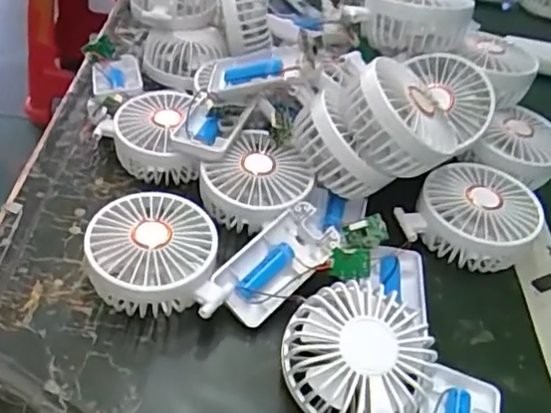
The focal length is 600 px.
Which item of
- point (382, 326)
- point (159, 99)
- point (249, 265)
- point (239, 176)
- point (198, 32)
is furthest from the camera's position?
point (198, 32)

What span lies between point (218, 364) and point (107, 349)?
72 millimetres

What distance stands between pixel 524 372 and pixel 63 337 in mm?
304

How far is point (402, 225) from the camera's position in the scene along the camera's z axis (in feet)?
1.534

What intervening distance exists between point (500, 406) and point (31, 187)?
37.4cm

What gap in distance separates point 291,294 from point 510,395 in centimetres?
15.2

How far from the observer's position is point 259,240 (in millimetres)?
420

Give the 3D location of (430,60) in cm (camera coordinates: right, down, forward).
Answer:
(12.9, -12.2, 51.0)

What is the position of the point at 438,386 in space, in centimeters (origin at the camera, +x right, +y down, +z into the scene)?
(10.0, 11.1, 38.0)

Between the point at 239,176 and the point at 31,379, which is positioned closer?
the point at 31,379

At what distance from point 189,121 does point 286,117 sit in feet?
0.252

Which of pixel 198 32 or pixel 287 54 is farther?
pixel 198 32

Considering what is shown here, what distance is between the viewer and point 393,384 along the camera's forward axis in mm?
342

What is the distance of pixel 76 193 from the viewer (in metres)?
0.473

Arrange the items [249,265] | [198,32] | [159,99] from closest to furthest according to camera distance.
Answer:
[249,265], [159,99], [198,32]

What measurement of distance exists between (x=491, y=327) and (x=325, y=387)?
0.158 metres

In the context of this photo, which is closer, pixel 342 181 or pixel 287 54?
pixel 342 181

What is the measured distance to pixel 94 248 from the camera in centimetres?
38.1

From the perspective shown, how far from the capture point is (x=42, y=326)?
14.92 inches

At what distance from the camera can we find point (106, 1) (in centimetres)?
173.2

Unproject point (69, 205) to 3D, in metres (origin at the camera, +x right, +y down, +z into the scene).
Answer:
(-0.165, -0.001, 0.463)

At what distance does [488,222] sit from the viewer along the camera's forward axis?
1.514 ft

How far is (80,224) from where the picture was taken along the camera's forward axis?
0.450m
